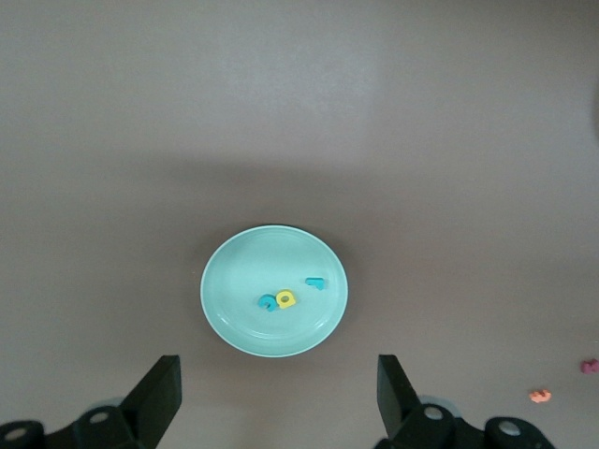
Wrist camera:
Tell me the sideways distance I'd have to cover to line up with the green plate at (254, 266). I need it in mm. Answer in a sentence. To line the gripper up with the green plate at (254, 266), it needs to move 57 mm to the left.
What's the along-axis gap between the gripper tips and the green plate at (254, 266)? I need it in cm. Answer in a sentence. In the gripper's forward direction, the gap from the tips to the green plate at (254, 266) measures 33.7 cm.
